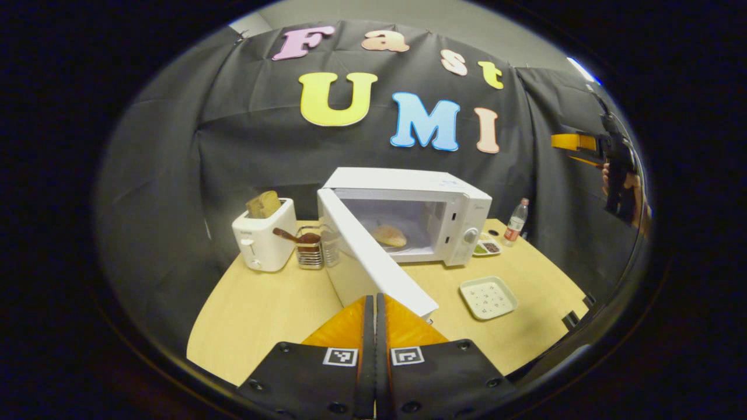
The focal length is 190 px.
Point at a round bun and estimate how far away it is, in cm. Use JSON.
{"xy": [390, 235], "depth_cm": 61.1}
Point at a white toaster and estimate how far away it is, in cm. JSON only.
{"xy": [259, 236], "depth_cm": 41.5}
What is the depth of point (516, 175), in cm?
93.9
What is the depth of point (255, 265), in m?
0.443
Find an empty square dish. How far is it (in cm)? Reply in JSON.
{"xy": [487, 297], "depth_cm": 41.9}
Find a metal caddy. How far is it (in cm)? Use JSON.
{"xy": [309, 251], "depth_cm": 50.8}
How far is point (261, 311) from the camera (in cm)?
33.6
